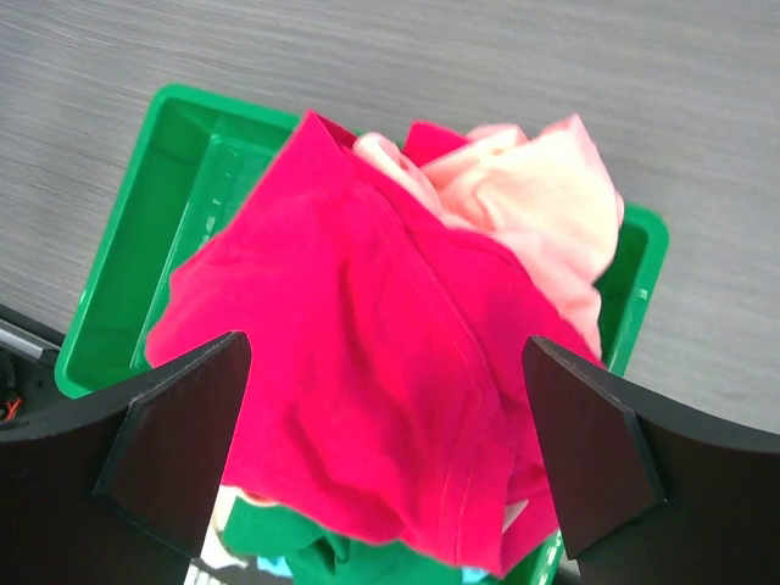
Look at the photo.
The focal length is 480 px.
What forward advance puts the fingertips level with the salmon t-shirt @ [536, 195]?
approx. 12.7 centimeters
lateral offset of the salmon t-shirt @ [536, 195] from the gripper fingers?
8.2 centimeters to the right
